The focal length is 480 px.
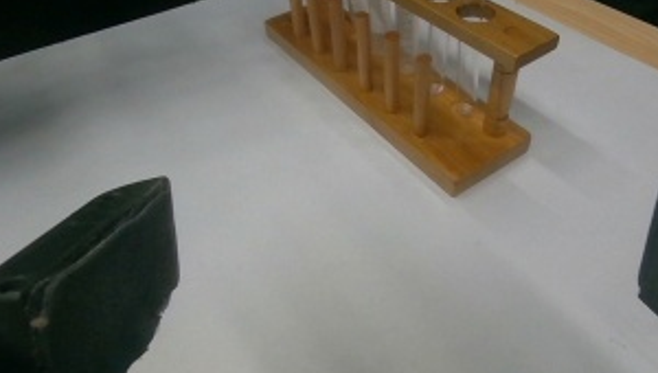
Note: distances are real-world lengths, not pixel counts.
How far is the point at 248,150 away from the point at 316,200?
2.66 inches

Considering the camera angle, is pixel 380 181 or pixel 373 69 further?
pixel 373 69

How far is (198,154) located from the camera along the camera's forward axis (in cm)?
32.8

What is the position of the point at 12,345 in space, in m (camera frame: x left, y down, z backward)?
(0.037, 0.018, -0.058)

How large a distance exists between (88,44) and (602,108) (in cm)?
43.5

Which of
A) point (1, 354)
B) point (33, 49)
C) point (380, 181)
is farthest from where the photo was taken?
point (33, 49)

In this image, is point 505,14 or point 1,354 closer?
point 1,354

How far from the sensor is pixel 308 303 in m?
0.246

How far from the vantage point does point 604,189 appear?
278 millimetres

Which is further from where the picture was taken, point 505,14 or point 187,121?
point 187,121

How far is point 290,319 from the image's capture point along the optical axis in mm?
241

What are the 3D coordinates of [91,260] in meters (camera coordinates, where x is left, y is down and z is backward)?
(0.031, 0.010, -0.066)

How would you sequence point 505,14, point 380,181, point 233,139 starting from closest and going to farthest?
1. point 505,14
2. point 380,181
3. point 233,139

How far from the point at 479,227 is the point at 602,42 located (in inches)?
10.73

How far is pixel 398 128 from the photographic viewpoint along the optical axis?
30.9cm

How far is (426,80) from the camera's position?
27.1 centimetres

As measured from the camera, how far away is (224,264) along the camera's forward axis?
26.7 cm

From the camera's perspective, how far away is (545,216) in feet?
0.886

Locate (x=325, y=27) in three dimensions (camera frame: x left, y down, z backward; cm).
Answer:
(0.2, -12.3, -36.6)

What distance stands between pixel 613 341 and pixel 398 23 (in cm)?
22.6

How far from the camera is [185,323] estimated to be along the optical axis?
244 millimetres

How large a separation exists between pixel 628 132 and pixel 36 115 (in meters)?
0.430

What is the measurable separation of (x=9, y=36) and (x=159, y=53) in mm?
163
